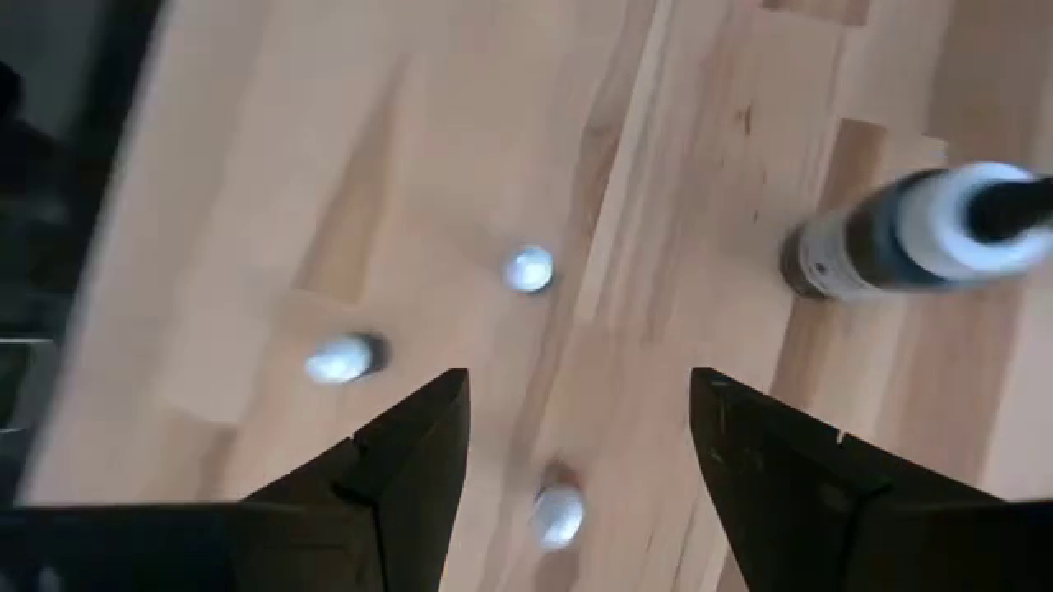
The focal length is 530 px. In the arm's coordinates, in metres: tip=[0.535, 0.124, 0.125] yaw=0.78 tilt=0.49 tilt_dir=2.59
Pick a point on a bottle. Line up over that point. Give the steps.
Bottle: at (948, 231)
Spot straight below the gripper: (595, 373)
Error right in the image ≈ 0.088 m
Error up in the image ≈ 0.037 m
Image right, in the arm's axes = (cos(yaw), sin(yaw)) = (cos(0.78), sin(0.78)) = (0.711, 0.703)
Image up, in the arm's axes = (-sin(yaw), cos(yaw)) = (-0.703, 0.711)
Move = error right * image right + error up * image up = 0.088 * (0.711, 0.703) + 0.037 * (-0.703, 0.711) = (0.037, 0.088) m
Target = tip + move = (0.535, 0.124) + (0.037, 0.088) = (0.572, 0.212) m
Length of the move = sqrt(0.037^2 + 0.088^2) = 0.095 m
Lined up to begin with (within 0.02 m)? 0.095 >= 0.02, so no
